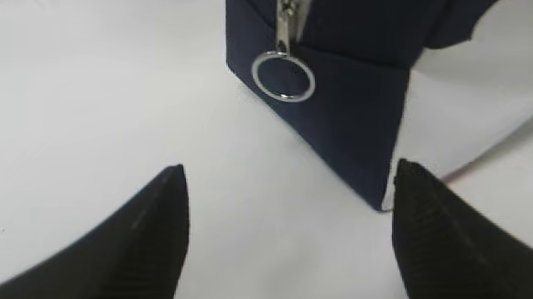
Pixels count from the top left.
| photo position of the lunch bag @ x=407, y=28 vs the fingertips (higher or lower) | Higher |
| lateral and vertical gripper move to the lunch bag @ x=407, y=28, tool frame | Right by 45 millimetres, then up by 28 millimetres |
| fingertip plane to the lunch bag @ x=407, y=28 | 64 millimetres |
